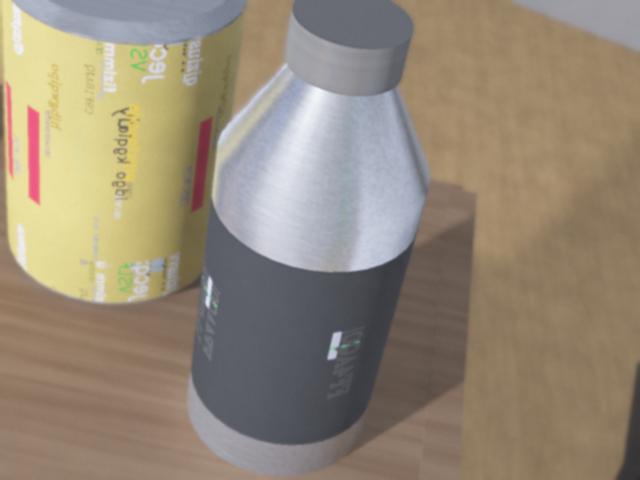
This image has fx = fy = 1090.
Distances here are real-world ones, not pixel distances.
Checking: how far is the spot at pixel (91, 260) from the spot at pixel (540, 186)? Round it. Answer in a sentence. A string stretched from the spot at pixel (91, 260) to the spot at pixel (540, 186) would measure 226 cm.
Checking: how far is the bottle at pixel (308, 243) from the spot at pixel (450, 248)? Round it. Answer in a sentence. A string stretched from the bottle at pixel (308, 243) to the spot at pixel (450, 248) would measure 17 cm.
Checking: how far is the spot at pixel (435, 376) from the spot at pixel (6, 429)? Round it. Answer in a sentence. A string stretched from the spot at pixel (435, 376) to the spot at pixel (6, 429) would measure 14 cm.
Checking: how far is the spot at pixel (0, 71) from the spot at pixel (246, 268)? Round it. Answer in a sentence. A string stretched from the spot at pixel (0, 71) to the spot at pixel (246, 268) would measure 240 cm.
